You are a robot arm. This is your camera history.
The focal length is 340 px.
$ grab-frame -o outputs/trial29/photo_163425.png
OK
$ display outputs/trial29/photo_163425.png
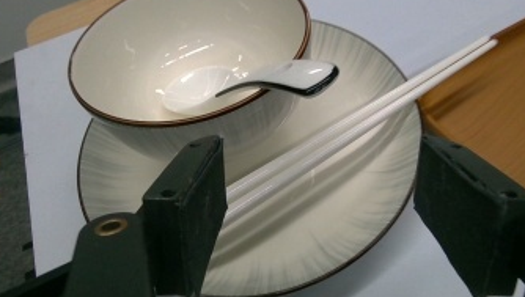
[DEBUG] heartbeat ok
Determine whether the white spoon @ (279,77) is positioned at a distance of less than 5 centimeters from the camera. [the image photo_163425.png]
no
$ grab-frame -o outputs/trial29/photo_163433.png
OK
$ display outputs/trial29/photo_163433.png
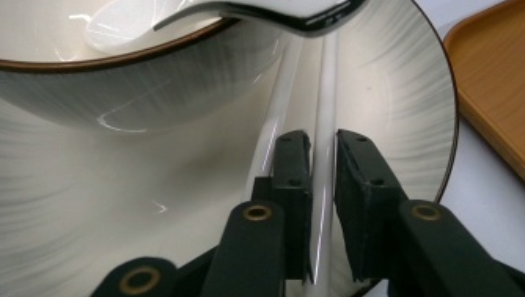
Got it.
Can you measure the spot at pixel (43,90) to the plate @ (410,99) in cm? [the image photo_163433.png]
11.7 centimeters
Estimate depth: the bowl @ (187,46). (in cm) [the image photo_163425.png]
20.2 centimeters
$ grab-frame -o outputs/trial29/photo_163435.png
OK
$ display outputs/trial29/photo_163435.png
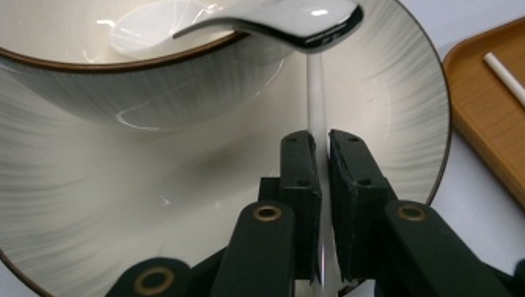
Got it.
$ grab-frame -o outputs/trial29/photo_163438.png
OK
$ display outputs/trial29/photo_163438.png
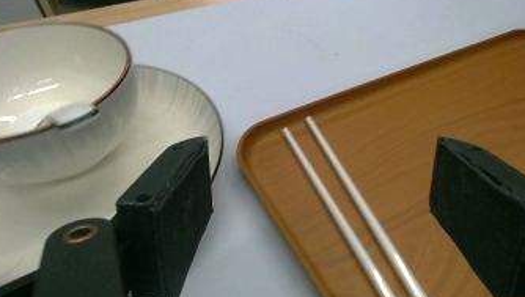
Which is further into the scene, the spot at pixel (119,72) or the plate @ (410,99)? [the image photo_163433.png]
the plate @ (410,99)
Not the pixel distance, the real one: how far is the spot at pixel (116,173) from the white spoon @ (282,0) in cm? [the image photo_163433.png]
10.1 centimeters
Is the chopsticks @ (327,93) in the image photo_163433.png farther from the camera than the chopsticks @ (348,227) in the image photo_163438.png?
no
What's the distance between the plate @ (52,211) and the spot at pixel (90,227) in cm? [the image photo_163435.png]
1.4 centimeters
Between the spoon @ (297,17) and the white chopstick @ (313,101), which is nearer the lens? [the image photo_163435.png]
the spoon
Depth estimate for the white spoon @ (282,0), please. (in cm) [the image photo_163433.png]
5.7 centimeters
